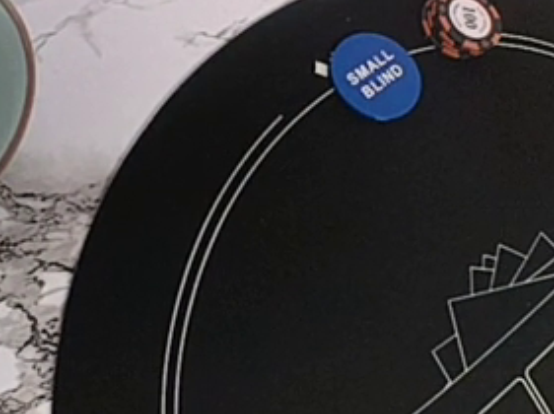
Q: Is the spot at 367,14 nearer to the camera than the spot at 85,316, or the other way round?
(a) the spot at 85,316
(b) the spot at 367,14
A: a
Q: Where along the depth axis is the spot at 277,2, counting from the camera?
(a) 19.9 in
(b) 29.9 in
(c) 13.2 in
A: c
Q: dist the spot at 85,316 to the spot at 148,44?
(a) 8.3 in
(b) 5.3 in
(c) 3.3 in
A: b
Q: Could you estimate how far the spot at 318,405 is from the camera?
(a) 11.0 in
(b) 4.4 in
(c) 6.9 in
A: a
